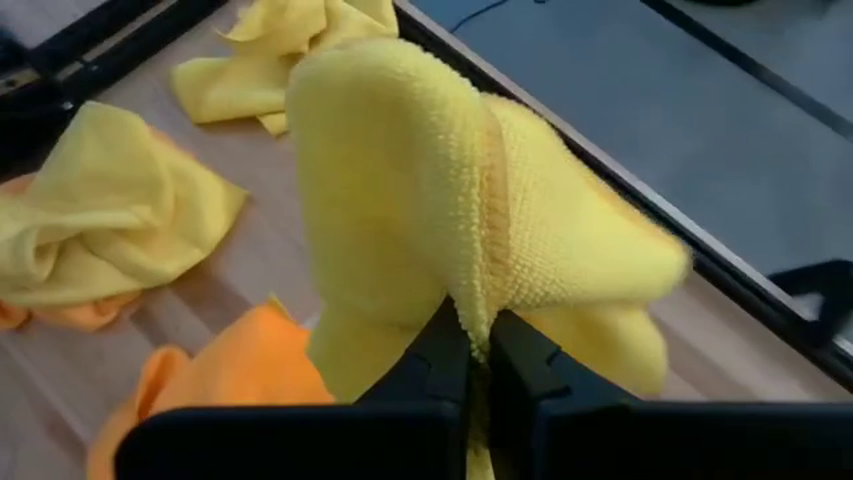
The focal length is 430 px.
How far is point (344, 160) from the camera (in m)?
0.11
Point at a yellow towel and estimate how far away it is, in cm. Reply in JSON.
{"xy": [123, 212], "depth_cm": 36.9}
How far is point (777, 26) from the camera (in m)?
1.62
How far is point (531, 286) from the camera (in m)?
0.10
